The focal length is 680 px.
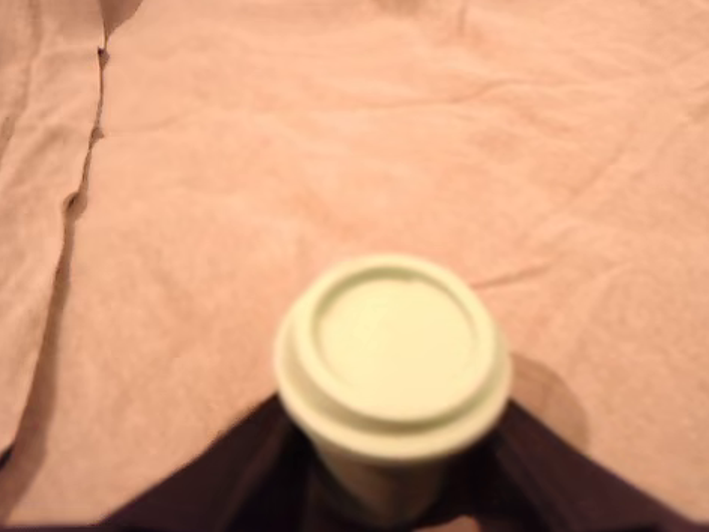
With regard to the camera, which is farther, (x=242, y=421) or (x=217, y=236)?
(x=217, y=236)

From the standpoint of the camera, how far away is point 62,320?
15.1 cm

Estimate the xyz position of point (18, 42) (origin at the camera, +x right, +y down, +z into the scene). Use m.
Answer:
(-0.114, -0.076, 0.229)

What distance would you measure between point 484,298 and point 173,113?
0.378 feet

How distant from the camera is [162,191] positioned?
0.183 m

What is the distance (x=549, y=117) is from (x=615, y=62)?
49 millimetres

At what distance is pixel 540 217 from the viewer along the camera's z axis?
0.181 meters

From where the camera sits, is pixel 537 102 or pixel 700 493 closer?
pixel 700 493

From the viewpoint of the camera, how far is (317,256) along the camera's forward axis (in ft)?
0.551

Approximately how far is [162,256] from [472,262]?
7.6 centimetres

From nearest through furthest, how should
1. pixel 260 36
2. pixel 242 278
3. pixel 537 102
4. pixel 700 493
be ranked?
pixel 700 493, pixel 242 278, pixel 537 102, pixel 260 36

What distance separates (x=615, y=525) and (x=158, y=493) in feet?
0.177

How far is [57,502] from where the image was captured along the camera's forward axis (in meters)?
0.124

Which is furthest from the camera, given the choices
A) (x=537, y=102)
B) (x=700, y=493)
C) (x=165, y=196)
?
(x=537, y=102)

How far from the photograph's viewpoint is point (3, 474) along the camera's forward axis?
0.416 ft

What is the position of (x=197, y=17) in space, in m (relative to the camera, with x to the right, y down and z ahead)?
(-0.059, -0.094, 0.254)

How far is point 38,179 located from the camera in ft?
0.590

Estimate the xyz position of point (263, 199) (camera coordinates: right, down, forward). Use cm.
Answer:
(-2.5, -1.8, 18.3)

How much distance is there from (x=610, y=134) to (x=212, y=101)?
126 millimetres

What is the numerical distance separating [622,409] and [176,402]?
90mm

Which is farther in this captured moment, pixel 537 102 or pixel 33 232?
pixel 537 102

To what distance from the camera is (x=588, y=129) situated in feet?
0.694

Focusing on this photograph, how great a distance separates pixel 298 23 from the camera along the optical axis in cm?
25.5
